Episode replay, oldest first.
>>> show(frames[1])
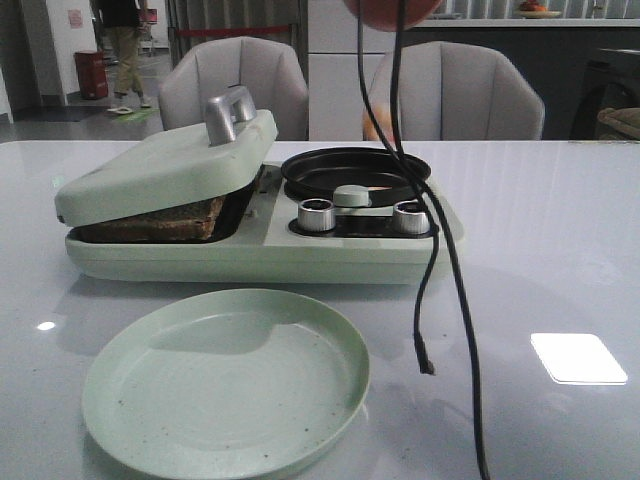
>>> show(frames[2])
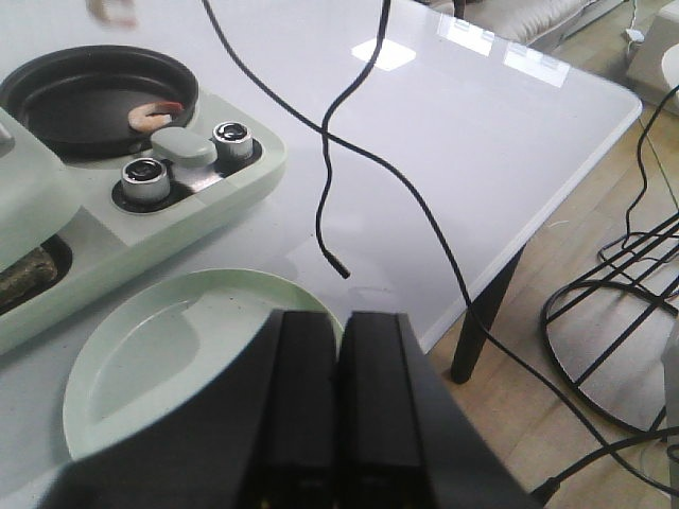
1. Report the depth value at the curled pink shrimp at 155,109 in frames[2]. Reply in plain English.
About 48 cm from the camera.
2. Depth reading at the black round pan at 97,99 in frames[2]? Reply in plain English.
About 50 cm from the camera.
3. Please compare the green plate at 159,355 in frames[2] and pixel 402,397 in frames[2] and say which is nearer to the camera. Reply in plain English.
It looks like pixel 402,397 in frames[2] is nearer.
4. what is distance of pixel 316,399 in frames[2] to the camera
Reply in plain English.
8 cm or so.
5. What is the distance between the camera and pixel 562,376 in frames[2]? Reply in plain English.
About 134 cm.
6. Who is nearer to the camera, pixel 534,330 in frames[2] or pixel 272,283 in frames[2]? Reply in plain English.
That would be pixel 272,283 in frames[2].
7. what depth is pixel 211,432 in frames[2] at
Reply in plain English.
The camera is 7 cm from pixel 211,432 in frames[2].
